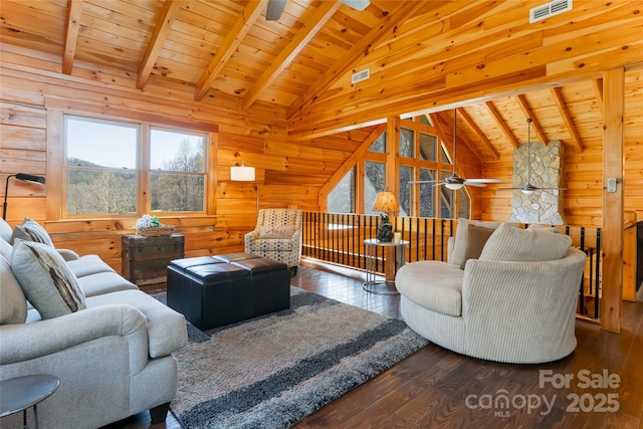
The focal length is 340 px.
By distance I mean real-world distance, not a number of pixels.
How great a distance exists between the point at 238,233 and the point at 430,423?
4.73 meters

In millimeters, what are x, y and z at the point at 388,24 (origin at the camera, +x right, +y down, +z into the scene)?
(967, -2750, 4859)

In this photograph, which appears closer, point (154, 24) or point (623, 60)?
point (623, 60)

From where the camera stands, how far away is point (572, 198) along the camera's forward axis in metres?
7.66

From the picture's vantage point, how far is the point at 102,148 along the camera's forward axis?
4598 millimetres

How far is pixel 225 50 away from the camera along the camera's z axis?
14.8ft

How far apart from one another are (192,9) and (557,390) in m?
5.07

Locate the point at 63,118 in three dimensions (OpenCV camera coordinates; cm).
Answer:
(-325, -121, 423)

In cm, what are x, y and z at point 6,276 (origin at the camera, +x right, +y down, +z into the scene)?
(-131, 26, 140)

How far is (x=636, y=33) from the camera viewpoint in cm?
289

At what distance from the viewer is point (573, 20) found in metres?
3.26

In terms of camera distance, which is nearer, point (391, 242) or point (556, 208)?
point (391, 242)

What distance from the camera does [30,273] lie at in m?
1.50

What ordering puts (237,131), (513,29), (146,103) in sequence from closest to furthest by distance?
1. (513,29)
2. (146,103)
3. (237,131)

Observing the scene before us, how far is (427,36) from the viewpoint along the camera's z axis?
14.5ft

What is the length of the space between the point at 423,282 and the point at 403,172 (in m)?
6.03

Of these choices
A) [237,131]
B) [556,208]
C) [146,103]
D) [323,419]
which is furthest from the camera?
[556,208]

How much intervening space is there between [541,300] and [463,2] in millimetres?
3601

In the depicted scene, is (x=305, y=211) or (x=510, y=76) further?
(x=305, y=211)

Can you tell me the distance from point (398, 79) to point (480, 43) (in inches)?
43.9

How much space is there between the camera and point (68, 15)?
3.64 m

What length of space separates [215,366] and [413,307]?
1.62m

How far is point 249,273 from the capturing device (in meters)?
3.15
